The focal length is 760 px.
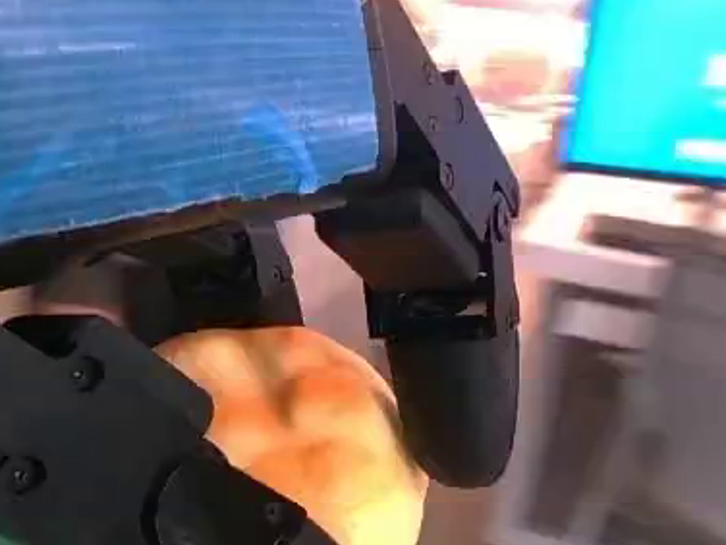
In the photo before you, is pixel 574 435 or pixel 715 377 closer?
pixel 715 377

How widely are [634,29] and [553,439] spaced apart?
0.72 meters

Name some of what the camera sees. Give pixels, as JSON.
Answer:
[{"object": "bun", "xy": [290, 487]}]

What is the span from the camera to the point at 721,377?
1.00m

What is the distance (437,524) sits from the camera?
5.347ft

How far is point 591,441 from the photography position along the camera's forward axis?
4.386 feet

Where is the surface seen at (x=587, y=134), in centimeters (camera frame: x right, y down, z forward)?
(33.6, -20.5, 113.7)

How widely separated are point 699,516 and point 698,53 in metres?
0.66

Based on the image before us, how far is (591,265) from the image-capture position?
1.19 meters

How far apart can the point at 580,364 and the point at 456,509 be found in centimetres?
56.8

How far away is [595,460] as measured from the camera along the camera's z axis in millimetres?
1333

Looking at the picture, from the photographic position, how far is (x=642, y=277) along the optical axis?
1160 mm

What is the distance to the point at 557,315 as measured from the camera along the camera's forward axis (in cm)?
125.9

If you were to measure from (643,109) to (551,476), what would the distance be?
0.69m

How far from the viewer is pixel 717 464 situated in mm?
1019

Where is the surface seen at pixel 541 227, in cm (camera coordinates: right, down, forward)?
(30.7, -7.7, 130.1)
